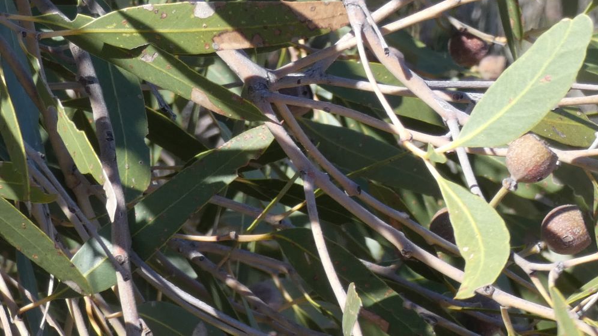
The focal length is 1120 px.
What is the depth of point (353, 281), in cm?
37.8
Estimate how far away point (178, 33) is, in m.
0.329
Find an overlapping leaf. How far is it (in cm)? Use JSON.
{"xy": [530, 86], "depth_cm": 27.8}
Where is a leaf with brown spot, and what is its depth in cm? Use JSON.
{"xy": [212, 25], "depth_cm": 32.7}
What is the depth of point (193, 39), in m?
0.328
